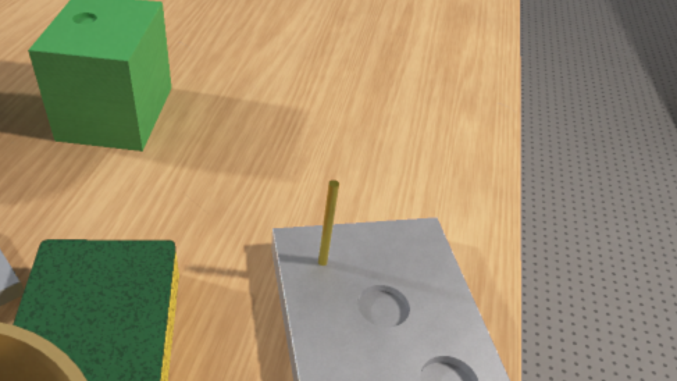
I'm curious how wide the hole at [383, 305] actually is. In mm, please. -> 28
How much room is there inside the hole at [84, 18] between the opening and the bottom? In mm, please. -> 3
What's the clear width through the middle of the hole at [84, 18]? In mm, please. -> 16
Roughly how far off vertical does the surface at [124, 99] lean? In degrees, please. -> 0
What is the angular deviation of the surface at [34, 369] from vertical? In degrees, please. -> 0
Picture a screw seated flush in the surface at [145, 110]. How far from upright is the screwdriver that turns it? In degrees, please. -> 90
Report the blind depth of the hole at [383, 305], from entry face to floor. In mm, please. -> 5
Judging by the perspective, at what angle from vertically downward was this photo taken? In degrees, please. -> 48
